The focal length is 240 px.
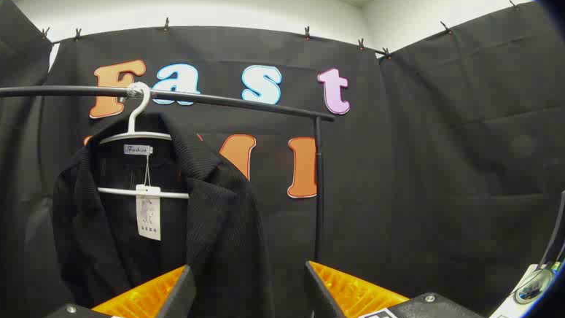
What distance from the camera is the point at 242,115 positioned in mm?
1097

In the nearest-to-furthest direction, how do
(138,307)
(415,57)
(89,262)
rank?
(138,307)
(89,262)
(415,57)

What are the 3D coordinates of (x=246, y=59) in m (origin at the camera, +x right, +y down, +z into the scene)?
(-0.186, -0.636, 1.192)

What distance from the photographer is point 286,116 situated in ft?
3.855

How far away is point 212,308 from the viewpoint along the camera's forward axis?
0.238m

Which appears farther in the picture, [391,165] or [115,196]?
[391,165]

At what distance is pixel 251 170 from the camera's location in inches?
42.05

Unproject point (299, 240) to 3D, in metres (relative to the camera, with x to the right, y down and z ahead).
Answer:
(0.095, 0.457, 1.102)

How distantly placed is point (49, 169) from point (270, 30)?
5.255 ft

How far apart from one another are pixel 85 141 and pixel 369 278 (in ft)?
6.082

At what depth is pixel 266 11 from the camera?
147.8 centimetres

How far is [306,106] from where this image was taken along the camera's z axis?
4.053ft

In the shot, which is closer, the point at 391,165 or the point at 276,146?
the point at 276,146

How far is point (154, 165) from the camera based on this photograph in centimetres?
32.9

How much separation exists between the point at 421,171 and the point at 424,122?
35.8 cm

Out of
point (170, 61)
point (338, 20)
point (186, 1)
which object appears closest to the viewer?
point (170, 61)

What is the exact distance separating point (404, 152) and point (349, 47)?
954 mm

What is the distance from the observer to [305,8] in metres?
1.649

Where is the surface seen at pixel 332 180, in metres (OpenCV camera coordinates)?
(0.268, 0.127, 1.211)

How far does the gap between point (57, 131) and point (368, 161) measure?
1750 millimetres

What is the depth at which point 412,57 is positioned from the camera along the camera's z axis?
4.878 feet

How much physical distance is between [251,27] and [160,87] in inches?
31.73

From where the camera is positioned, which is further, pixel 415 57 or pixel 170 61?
pixel 415 57
